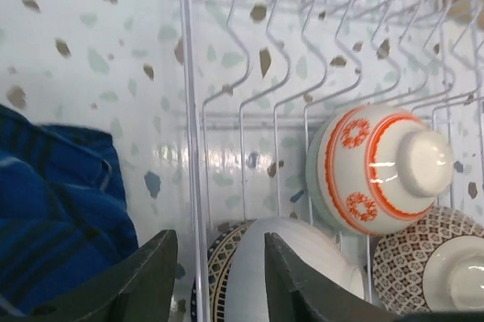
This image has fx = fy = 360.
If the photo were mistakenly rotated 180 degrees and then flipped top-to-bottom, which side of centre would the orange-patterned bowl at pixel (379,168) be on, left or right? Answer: left
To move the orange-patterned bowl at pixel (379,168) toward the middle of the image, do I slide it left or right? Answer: left
